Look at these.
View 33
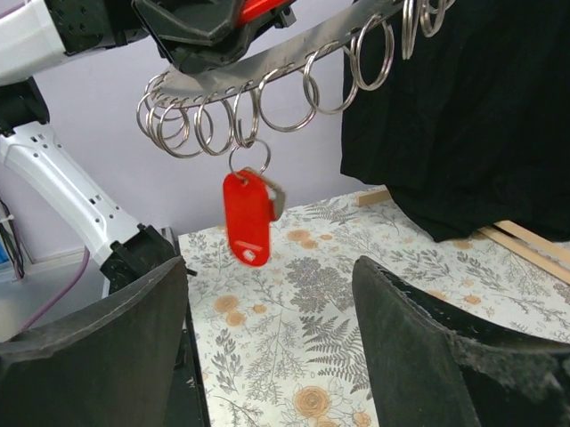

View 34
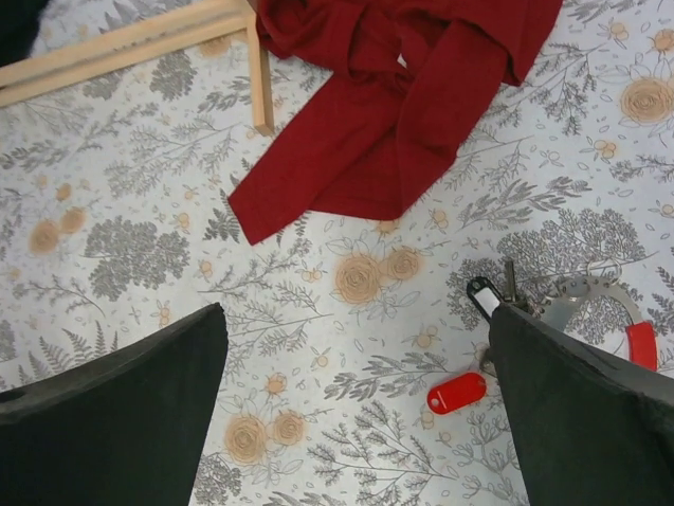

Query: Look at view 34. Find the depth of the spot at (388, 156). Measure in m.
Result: 0.409 m
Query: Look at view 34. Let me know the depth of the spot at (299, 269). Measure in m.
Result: 0.421 m
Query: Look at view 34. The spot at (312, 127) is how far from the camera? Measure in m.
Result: 0.437 m
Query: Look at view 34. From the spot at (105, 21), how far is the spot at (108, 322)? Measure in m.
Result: 0.366 m
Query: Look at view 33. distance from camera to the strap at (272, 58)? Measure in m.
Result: 0.141 m
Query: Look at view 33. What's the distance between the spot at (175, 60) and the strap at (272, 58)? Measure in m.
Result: 0.118 m
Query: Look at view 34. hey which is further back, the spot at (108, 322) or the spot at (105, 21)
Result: the spot at (105, 21)
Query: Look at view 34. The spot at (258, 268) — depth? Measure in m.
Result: 0.434 m
